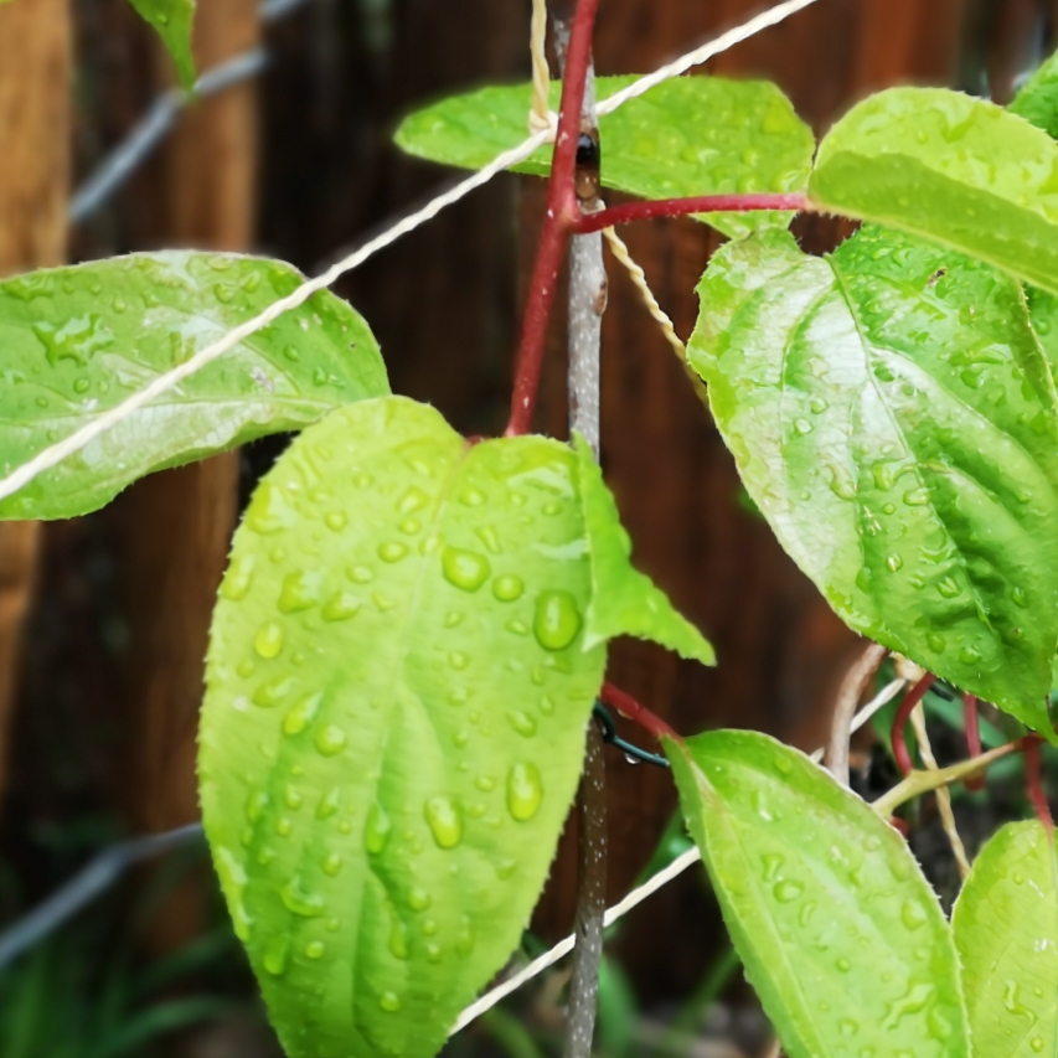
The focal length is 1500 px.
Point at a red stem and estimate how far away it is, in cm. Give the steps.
Location: (687, 207)
Edge pixels: (578, 220), (804, 197)
Apparent size = sqrt((804 - 578)**2 + (220 - 197)**2) = 227 px
Real size ~ 4.0 cm
Depth = focal length * real size / apparent size = 1500 * 4.0 / 227 = 26.4 cm
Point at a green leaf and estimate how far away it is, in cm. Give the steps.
Location: (643, 140)
Edge pixels: (401, 125), (814, 148)
Apparent size = sqrt((814 - 401)**2 + (148 - 125)**2) = 414 px
Real size ~ 9.1 cm
Depth = focal length * real size / apparent size = 1500 * 9.1 / 414 = 33.0 cm
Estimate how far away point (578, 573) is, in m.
0.241
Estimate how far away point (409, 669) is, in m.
0.240
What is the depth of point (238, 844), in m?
0.239
